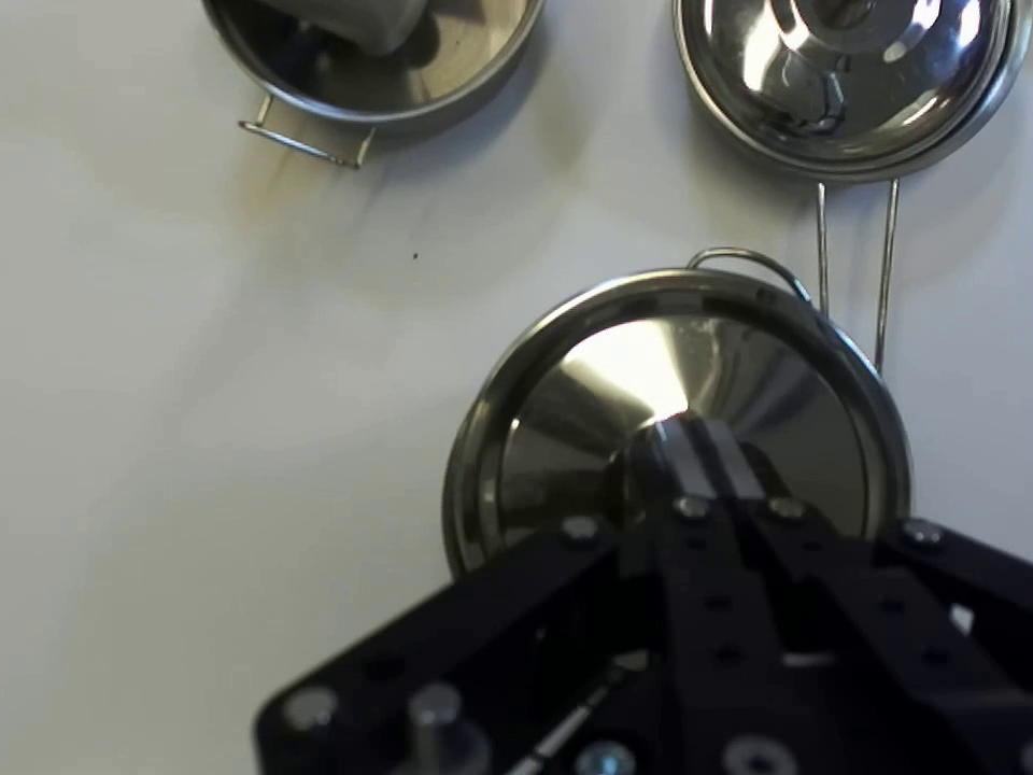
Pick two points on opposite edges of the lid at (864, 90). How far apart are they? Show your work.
Actual size ≈ 7.9 cm
Edges: (696, 90), (987, 90)
Apparent size = 987 - 696 = 291 px
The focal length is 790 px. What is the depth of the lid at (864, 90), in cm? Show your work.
Distance = focal length · actual size / apparent size = 790 · 7.9 / 291 = 21.4 cm
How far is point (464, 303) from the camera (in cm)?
24.5
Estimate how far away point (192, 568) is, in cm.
24.7
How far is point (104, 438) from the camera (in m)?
0.248
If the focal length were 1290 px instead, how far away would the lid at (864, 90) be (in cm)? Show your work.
Distance = focal length · actual size / apparent size = 1290 · 7.9 / 291 = 35.0 cm
